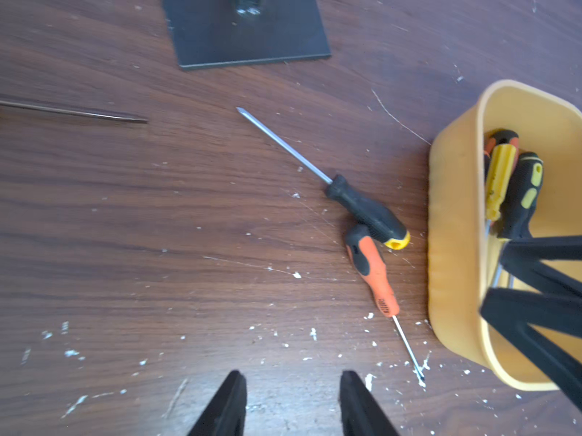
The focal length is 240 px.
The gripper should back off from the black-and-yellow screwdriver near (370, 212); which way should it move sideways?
Left.
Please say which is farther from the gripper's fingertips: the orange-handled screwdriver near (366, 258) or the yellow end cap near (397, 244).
The yellow end cap.
